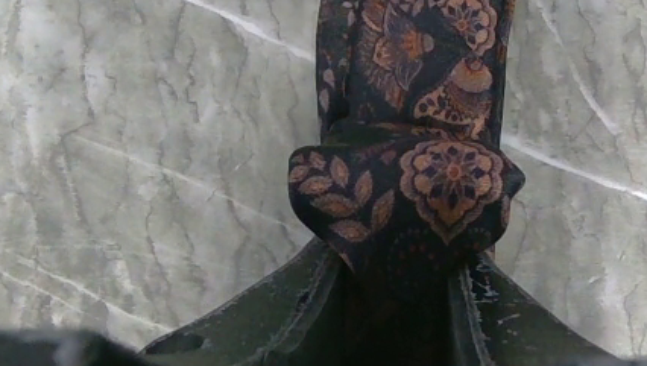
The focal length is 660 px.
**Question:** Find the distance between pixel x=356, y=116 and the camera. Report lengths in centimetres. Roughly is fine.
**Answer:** 15 centimetres

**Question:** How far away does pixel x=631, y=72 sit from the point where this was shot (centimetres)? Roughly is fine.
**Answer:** 15 centimetres

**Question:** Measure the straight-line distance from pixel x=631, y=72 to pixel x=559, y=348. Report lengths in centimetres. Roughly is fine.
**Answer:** 10 centimetres

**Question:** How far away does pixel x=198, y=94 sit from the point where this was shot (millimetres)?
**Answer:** 166 millimetres

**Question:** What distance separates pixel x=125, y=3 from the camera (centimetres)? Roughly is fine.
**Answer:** 17 centimetres

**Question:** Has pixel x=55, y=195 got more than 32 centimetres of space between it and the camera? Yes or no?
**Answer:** no

